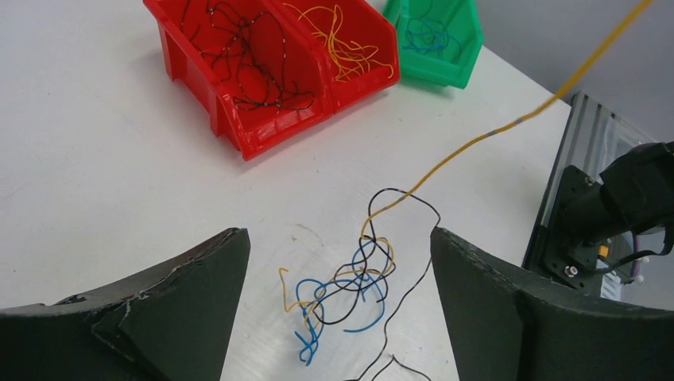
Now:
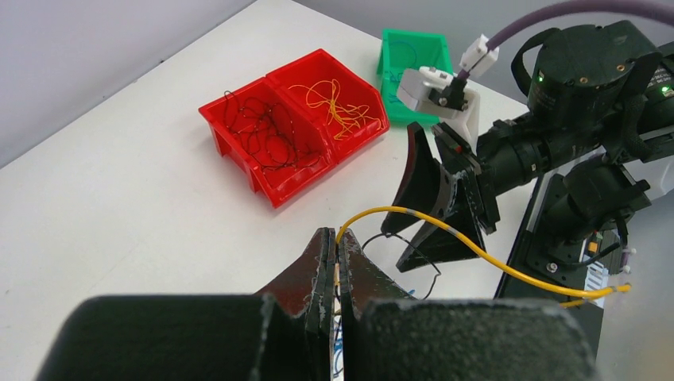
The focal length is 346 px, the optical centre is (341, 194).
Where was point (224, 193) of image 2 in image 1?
[171, 130]
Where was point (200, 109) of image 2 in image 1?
[147, 1]
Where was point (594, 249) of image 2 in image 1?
[604, 254]
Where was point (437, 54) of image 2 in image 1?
[458, 5]
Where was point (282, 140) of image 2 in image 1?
[260, 73]
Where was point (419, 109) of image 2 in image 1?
moved
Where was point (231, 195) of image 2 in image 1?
[182, 135]
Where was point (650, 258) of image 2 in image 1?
[662, 269]
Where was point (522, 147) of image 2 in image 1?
moved
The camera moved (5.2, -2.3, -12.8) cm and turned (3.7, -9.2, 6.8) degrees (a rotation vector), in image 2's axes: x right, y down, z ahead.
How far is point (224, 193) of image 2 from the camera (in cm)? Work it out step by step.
Match in image 1: (171, 130)
Lens distortion: small
With the camera's turn undone = (171, 130) rotated by (-3.7, 9.2, -6.8) degrees = (232, 172)
Shift in y = 172 − 193 = -21 px
Pixels from centre = 172 − 194 = -22 px
Depth = (focal length × move down − pixels from centre × move ahead) / shift = (346 × (-2.3) − (-22) × (-12.8)) / (-21) = (-795.8 − 281.6) / (-21) = -1077.4 / (-21) = 51.3 cm
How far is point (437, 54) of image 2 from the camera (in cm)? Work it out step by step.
Match in image 1: (458, 5)
Lens distortion: small
With the camera's turn undone = (458, 5) rotated by (-3.7, 9.2, -6.8) degrees = (495, 6)
Shift in x = 495 − 437 = 58 px
Pixels from centre = 495 − 341 = 154 px
Depth = (focal length × move right − pixels from centre × move ahead) / shift = (346 × 5.2 − 154 × (-12.8)) / 58 = (1799.2 − (-1971.2)) / 58 = 3770.4 / 58 = 65.0 cm
